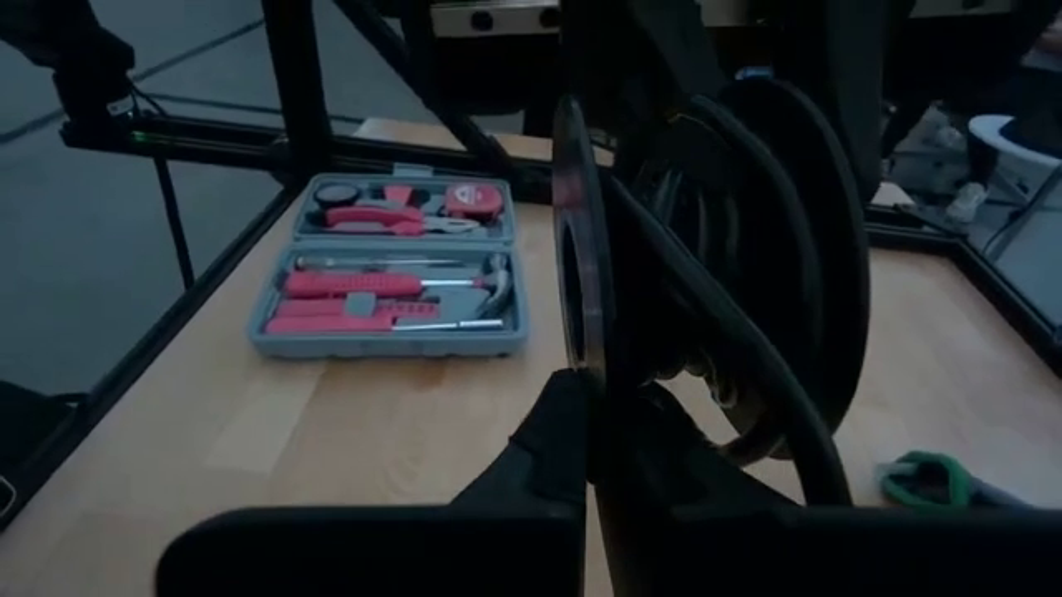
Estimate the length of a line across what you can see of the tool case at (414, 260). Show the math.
True size ~ 20.2 cm
Edge pixels: (277, 262), (519, 259)
Size in the image = sqrt((519 - 277)**2 + (262 - 259)**2) = 242 px
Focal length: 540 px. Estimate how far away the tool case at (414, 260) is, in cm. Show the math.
Distance from the camera = focal length * true size / size in the image = 540 * 20.2 / 242 = 45.1 cm
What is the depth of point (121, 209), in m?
1.872
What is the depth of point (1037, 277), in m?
2.244
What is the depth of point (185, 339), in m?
0.396
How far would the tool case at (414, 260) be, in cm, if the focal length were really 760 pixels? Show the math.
Distance from the camera = focal length * true size / size in the image = 760 * 20.2 / 242 = 63.4 cm
